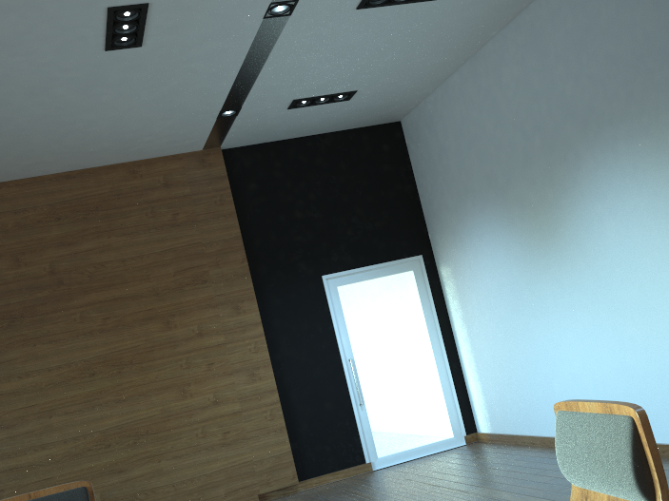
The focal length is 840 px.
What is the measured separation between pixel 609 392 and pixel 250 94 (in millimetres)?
3961

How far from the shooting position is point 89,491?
290 centimetres

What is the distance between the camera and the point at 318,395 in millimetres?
8873

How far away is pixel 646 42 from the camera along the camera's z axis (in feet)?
19.2

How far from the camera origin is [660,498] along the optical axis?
167 cm

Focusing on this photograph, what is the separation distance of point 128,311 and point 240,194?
5.68 ft

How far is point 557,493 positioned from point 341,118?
182 inches

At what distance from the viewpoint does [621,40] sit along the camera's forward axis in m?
6.07

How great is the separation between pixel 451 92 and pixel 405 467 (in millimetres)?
3834

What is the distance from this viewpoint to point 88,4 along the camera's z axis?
16.8ft

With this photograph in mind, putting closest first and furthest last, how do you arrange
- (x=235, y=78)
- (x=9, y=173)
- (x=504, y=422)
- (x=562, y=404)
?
(x=562, y=404) → (x=235, y=78) → (x=9, y=173) → (x=504, y=422)

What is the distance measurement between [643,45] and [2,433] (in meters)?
6.41

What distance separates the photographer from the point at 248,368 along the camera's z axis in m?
8.61

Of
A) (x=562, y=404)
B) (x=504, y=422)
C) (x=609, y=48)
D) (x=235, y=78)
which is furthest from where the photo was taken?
(x=504, y=422)

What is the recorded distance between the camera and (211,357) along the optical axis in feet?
28.0

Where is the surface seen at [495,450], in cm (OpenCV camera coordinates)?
(162, 201, 845)

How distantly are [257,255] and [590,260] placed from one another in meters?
3.57

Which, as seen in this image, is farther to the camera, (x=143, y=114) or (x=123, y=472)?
(x=123, y=472)

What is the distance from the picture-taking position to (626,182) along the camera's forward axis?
6.28 meters

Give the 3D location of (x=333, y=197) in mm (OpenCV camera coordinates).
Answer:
(-13, -582, 9326)

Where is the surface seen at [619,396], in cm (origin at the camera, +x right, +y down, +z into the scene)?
(229, 118, 679)

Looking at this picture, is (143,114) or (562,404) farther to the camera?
(143,114)

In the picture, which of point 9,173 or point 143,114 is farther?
point 9,173
